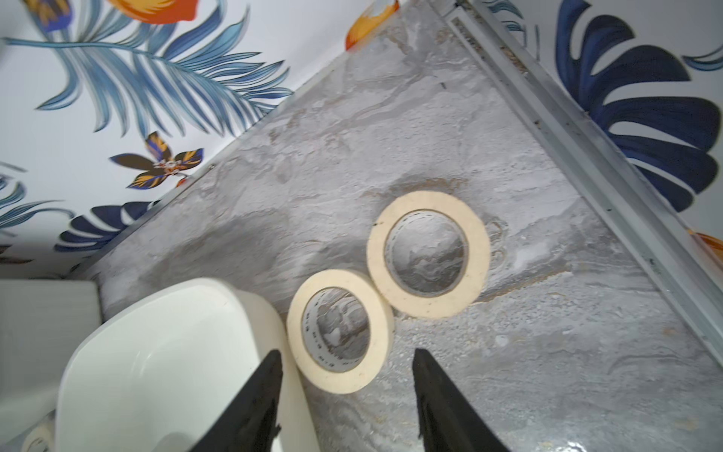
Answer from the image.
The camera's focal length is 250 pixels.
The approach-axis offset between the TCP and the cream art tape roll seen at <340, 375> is 0.102 m.
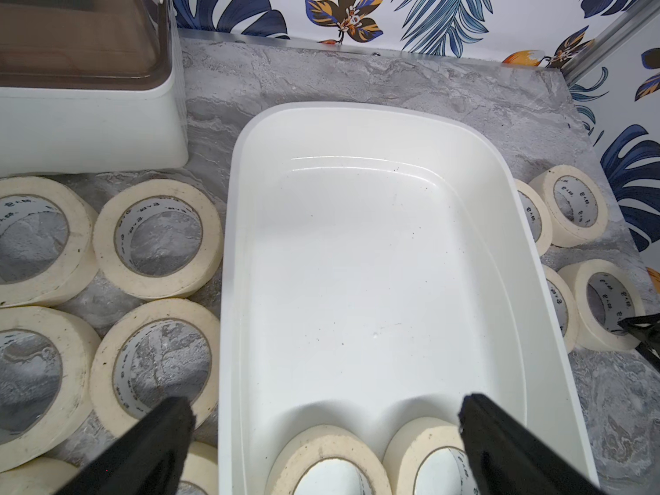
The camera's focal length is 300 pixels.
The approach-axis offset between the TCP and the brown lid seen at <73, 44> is 0.176 m.
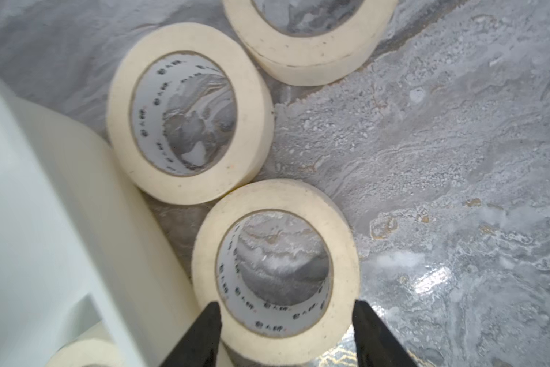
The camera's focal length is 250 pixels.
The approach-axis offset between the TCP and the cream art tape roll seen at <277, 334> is 0.041 m.
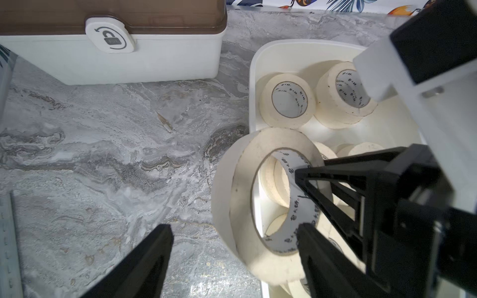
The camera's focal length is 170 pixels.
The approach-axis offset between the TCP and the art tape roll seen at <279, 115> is 0.262 m.
